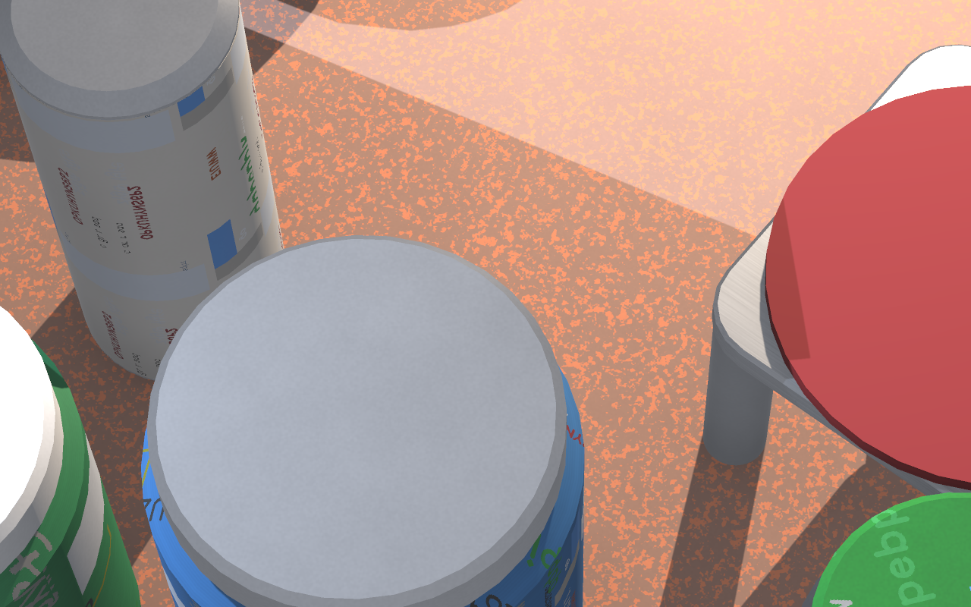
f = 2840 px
Q: Tell me how much more distant pixel (x=943, y=186) is than the jar seen at (x=365, y=438).
a) 18 centimeters
b) 5 centimeters
c) 8 centimeters
d) 12 centimeters
A: d)
Q: From the viewpoint of this shot, is the can seen at (x=143, y=156) under 96 centimeters away?
a) Yes
b) No
A: a)
Q: Of the two, pixel (x=366, y=7) and pixel (x=184, y=4), which one is farther back?
a) pixel (x=184, y=4)
b) pixel (x=366, y=7)
A: b)
Q: Please tell me the depth of pixel (x=894, y=533) as seen from the camera.
a) 7 centimeters
b) 14 centimeters
c) 56 centimeters
d) 28 centimeters
A: c)
